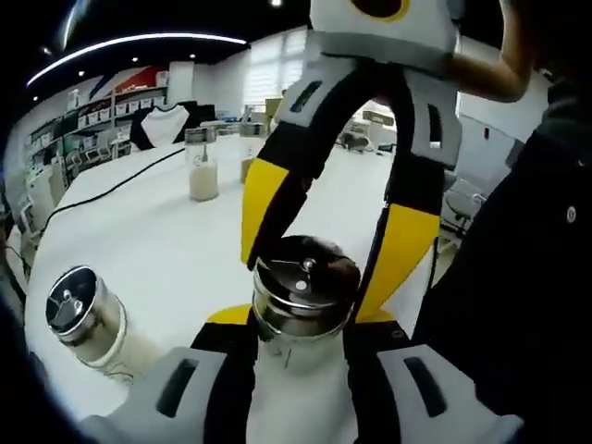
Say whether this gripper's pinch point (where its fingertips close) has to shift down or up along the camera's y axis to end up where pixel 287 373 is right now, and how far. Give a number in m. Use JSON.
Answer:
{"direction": "down", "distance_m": 0.053}

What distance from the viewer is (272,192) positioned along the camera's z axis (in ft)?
0.259

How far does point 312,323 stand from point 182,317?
4.79 inches

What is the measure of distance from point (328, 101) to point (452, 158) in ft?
0.208

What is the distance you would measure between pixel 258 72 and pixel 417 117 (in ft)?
13.786

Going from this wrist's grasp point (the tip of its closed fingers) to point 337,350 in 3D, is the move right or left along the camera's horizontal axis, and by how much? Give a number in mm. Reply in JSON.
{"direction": "right", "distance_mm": 28}

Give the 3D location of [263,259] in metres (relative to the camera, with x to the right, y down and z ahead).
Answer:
(-0.017, 0.017, 0.081)

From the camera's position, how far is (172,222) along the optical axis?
0.772 feet

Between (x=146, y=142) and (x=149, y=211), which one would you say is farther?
(x=146, y=142)

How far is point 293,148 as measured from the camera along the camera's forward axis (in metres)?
0.080

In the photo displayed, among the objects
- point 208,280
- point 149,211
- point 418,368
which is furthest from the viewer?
point 149,211

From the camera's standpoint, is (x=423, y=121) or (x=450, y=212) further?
(x=450, y=212)

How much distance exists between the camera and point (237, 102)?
359.9 cm

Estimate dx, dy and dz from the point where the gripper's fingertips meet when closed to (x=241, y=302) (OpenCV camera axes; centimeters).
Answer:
(-4.9, 1.9, 2.5)

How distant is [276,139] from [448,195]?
216.3 centimetres

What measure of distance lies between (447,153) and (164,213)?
33.9 cm

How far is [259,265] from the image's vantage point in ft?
0.257

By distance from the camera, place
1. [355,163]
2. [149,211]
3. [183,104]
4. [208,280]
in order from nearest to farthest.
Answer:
[208,280], [149,211], [355,163], [183,104]

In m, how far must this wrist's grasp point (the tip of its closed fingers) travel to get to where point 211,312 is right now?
0.077

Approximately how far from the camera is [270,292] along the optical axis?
0.226 ft

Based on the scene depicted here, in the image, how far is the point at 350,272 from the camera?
77mm

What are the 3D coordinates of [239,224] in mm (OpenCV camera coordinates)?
(-85, 5, 253)

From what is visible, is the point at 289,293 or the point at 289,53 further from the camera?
the point at 289,53

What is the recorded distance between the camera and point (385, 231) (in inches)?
2.62

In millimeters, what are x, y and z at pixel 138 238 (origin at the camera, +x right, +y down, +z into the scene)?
(-220, 24, 191)

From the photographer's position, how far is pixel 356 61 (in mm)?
76

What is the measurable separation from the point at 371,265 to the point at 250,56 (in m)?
4.655
